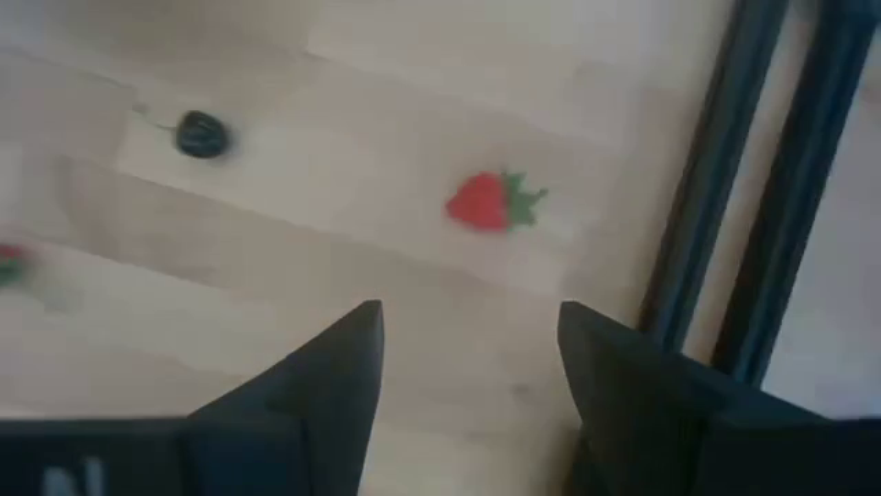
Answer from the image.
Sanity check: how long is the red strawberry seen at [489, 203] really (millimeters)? 54 millimeters
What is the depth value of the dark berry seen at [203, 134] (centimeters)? 23.4 centimeters
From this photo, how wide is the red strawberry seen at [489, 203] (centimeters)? 3.5 centimeters
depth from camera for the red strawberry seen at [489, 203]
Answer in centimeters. 26.0 centimeters
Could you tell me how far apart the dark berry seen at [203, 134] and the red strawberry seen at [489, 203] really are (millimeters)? 161 millimeters
